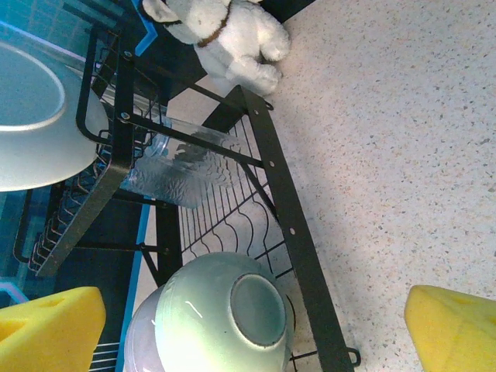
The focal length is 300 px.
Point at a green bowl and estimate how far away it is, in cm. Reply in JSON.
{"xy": [225, 314], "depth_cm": 27.1}
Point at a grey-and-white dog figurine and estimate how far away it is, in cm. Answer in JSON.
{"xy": [225, 35], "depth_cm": 44.0}
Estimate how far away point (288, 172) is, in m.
0.401
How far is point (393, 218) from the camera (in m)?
0.309
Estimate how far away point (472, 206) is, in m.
0.260
